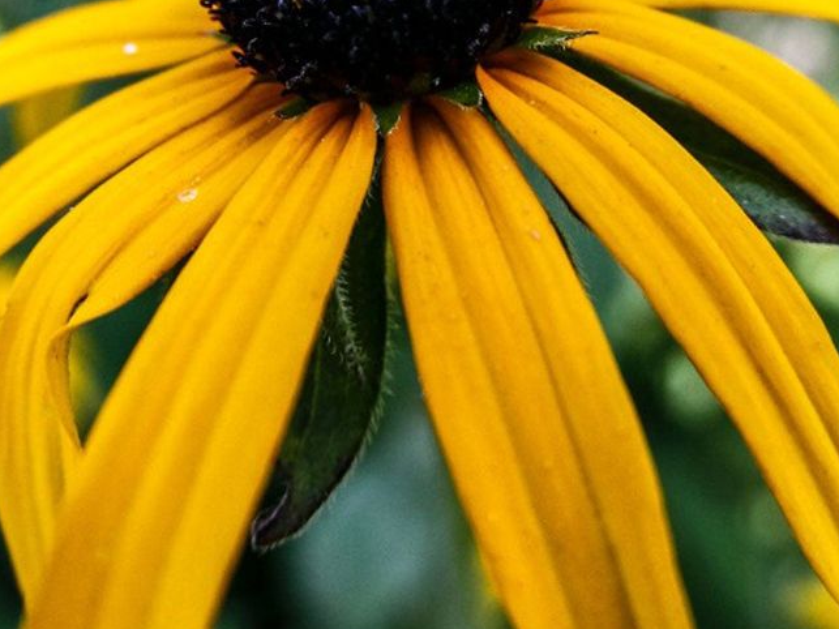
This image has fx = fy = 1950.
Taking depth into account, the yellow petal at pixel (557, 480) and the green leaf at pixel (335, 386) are 0.013 m apart.
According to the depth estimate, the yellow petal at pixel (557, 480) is 0.085 m from the camera.
